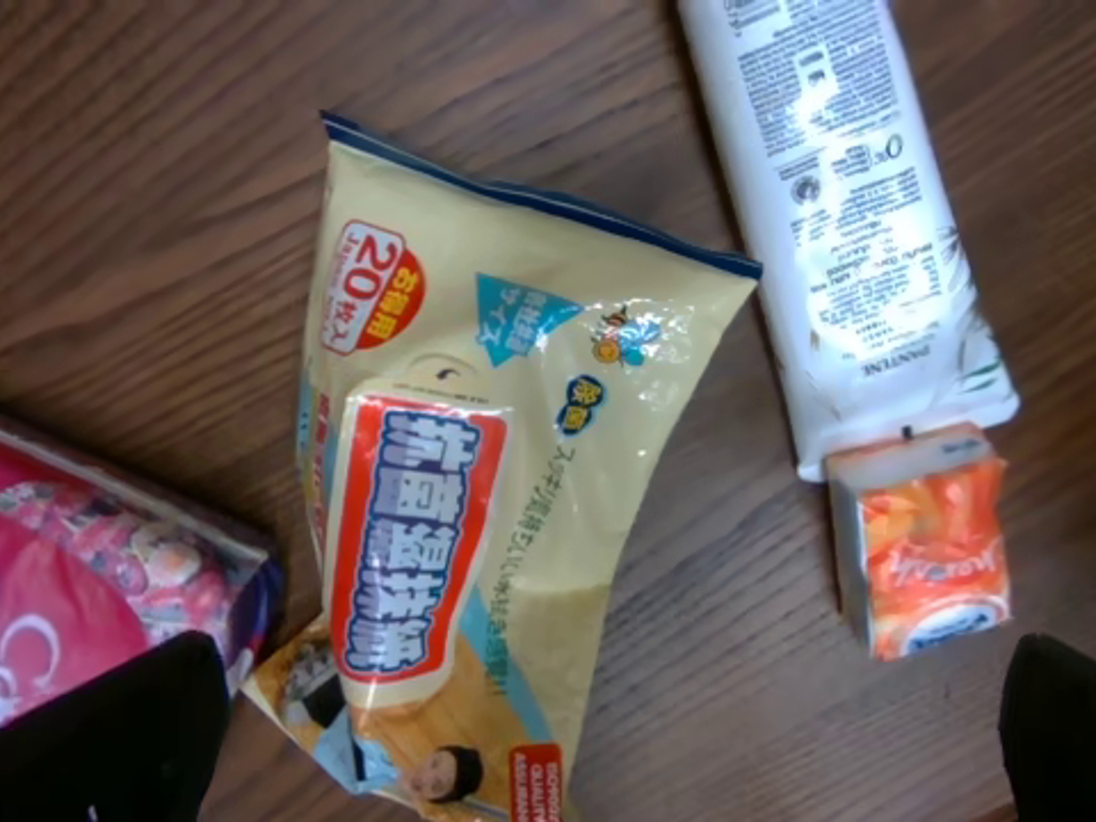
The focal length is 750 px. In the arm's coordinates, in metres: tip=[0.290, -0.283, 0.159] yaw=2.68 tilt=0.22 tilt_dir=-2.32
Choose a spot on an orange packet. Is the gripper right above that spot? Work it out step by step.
Orange packet: pixel (914, 487)
Where the gripper would land: (570, 424)
Error right in the image ~ 0.109 m
Error up in the image ~ -0.023 m
Image right, in the arm's axes = (cos(yaw), sin(yaw)) = (cos(2.68), sin(2.68)) = (-0.895, 0.445)
Image up, in the arm's axes = (-sin(yaw), cos(yaw)) = (-0.445, -0.895)
Move = error right * image right + error up * image up = 0.109 * (-0.895, 0.445) + (-0.023) * (-0.445, -0.895) = (-0.087, 0.069) m
Goal = tip + move = (0.290, -0.283) + (-0.087, 0.069) = (0.203, -0.214) m
Distance to move = sqrt((-0.087)**2 + 0.069**2) = 0.111 m
Lined up (within 0.02 m)? 0.111 >= 0.02, so no
